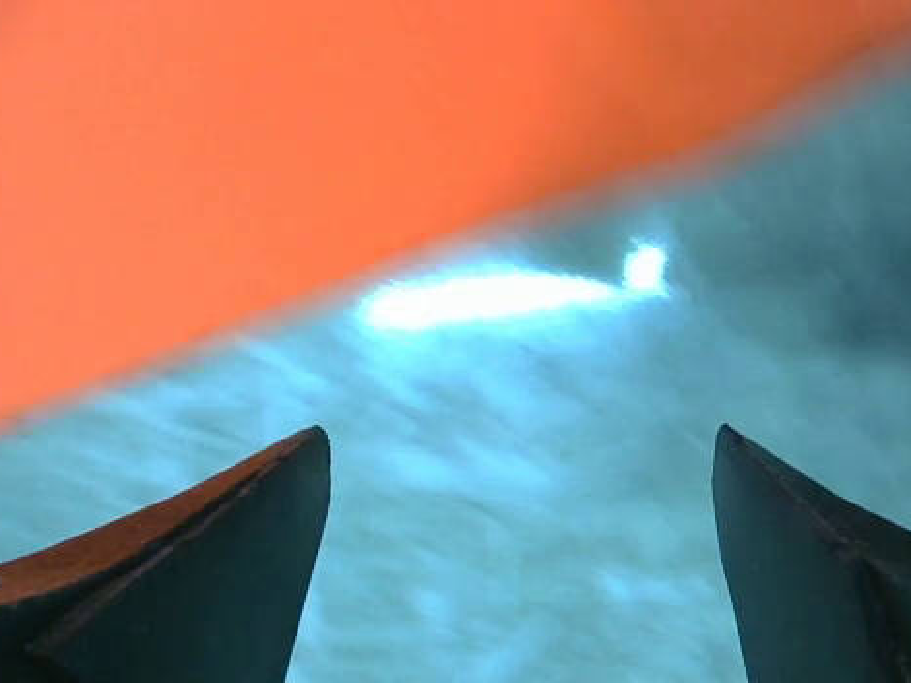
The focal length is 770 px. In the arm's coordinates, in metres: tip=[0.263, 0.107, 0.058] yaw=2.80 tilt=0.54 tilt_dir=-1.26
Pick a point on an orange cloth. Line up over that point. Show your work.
Orange cloth: pixel (194, 105)
Going straight down, the gripper lands at: (591, 349)
Gap right in the picture ≈ -0.107 m
Gap up in the picture ≈ 0.054 m
Picture right, in the arm's axes = (cos(yaw), sin(yaw)) = (cos(2.80), sin(2.80)) = (-0.942, 0.335)
Picture up, in the arm's axes = (-sin(yaw), cos(yaw)) = (-0.335, -0.942)
Move = gap right × picture right + gap up × picture up = -0.107 × (-0.942, 0.335) + 0.054 × (-0.335, -0.942) = (0.083, -0.087) m
Goal = tip + move = (0.263, 0.107) + (0.083, -0.087) = (0.346, 0.020) m
Distance to move = √(0.083² + (-0.087)²) = 0.120 m
Already lined up (within 0.02 m)? 0.120 ≥ 0.02, so no
